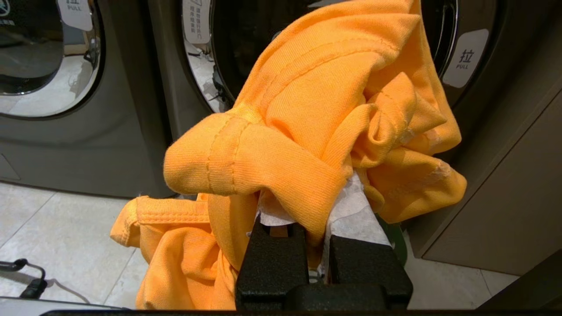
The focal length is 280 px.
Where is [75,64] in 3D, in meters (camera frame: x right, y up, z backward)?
(-0.437, 0.197, -0.607)

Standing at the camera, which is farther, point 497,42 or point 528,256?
point 528,256

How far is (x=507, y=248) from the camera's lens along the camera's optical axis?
30.61 inches

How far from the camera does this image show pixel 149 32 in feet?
1.940

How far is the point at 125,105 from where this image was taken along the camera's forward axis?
675mm

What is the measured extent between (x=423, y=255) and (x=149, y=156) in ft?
2.737

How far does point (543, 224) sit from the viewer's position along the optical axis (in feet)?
2.303

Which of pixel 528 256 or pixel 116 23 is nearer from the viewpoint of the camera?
pixel 116 23

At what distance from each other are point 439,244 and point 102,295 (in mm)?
889

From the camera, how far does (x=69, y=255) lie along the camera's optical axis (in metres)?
0.760

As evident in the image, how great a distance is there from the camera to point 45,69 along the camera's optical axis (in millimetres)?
624

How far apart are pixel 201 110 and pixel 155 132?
0.192 meters

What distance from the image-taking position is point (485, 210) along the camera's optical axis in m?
0.696

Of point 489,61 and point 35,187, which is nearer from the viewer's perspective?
point 489,61

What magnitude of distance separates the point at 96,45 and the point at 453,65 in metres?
0.683

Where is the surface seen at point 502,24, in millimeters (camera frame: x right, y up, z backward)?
(355, 214, -456)

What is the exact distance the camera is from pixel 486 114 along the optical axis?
589mm
